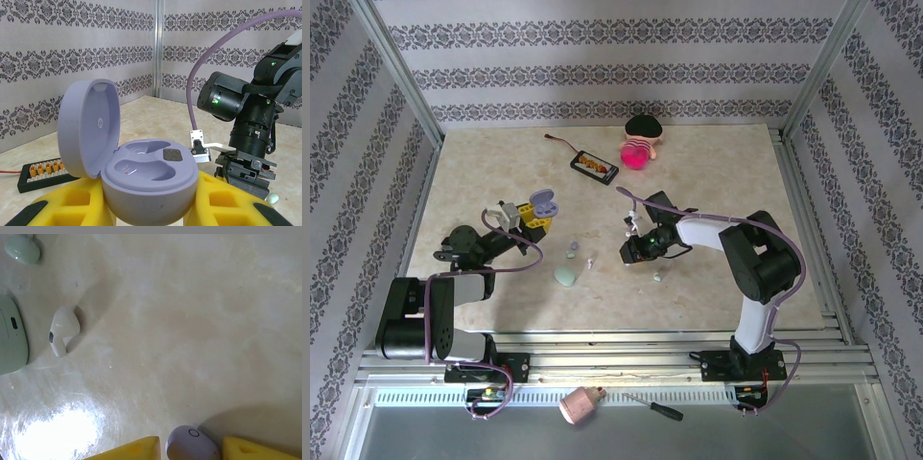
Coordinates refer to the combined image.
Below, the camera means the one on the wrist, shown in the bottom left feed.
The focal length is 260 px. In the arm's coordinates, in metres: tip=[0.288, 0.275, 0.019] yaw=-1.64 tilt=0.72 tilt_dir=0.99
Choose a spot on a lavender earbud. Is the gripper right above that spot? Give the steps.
Lavender earbud: at (192, 453)
Where the gripper would land: (191, 449)
Error right in the picture ~ 0.003 m
Error up in the picture ~ 0.000 m
Picture right, in the arm's axes = (cos(yaw), sin(yaw)) = (cos(-1.64), sin(-1.64)) = (-0.069, -0.998)
Picture up, in the arm's axes = (-sin(yaw), cos(yaw)) = (0.998, -0.069)
Move = error right * picture right + error up * picture up = 0.003 * (-0.069, -0.998) + 0.000 * (0.998, -0.069) = (0.000, -0.003) m
Goal = tip + move = (0.288, 0.275) + (0.000, -0.003) = (0.288, 0.272) m
Length of the move = sqrt(0.000**2 + (-0.003)**2) = 0.003 m
Lined up (within 0.02 m)? 0.003 < 0.02, so yes
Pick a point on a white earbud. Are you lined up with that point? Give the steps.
White earbud: at (63, 329)
Where the gripper would land: (191, 449)
Error right in the picture ~ -0.076 m
Error up in the picture ~ 0.043 m
Picture right, in the arm's axes = (cos(yaw), sin(yaw)) = (cos(-1.64), sin(-1.64)) = (-0.069, -0.998)
Picture up, in the arm's axes = (-sin(yaw), cos(yaw)) = (0.998, -0.069)
Move = error right * picture right + error up * picture up = -0.076 * (-0.069, -0.998) + 0.043 * (0.998, -0.069) = (0.048, 0.073) m
Goal = tip + move = (0.288, 0.275) + (0.048, 0.073) = (0.336, 0.348) m
Length of the move = sqrt(0.048**2 + 0.073**2) = 0.087 m
Lined up (within 0.02 m)? 0.087 >= 0.02, so no
